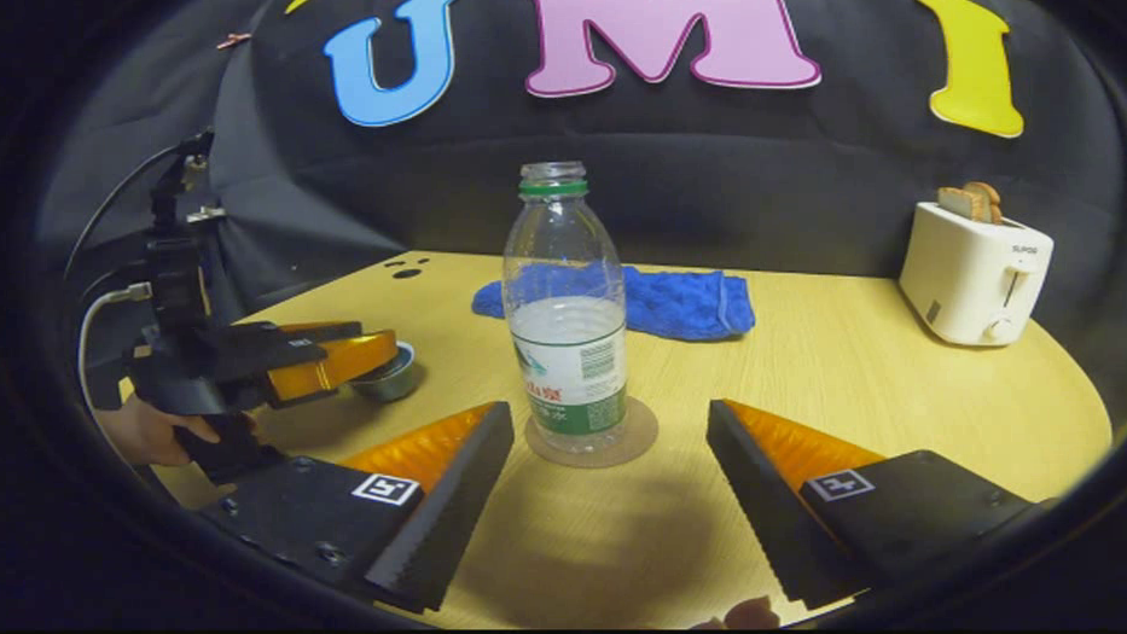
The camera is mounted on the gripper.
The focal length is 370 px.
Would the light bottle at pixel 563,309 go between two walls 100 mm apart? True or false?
True.

